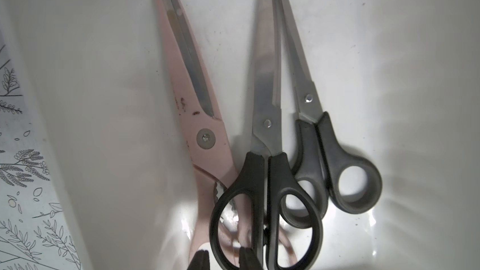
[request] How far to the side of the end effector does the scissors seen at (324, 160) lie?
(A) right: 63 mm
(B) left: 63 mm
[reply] (A)
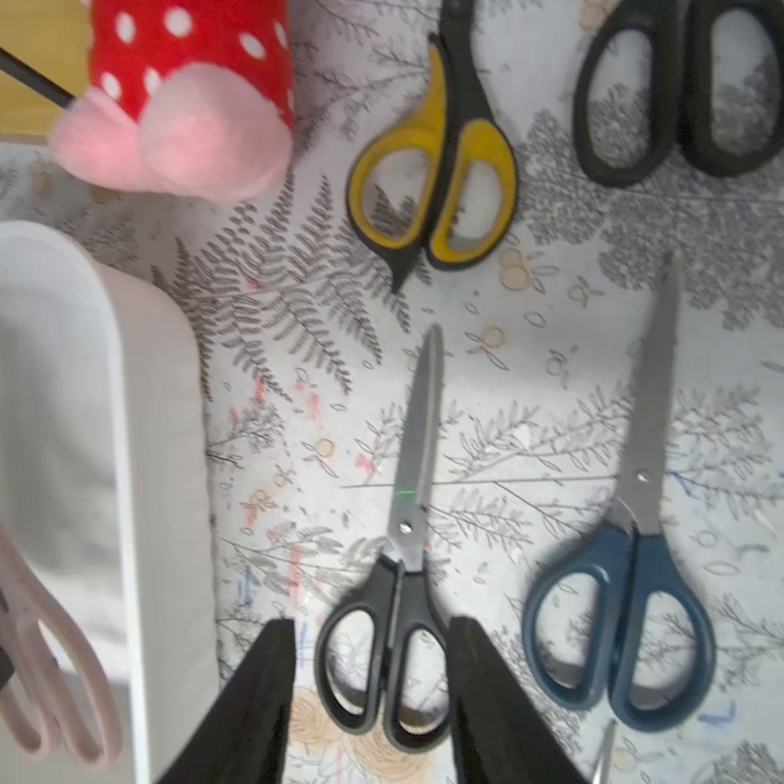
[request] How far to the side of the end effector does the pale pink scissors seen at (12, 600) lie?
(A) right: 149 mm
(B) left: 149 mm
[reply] (B)
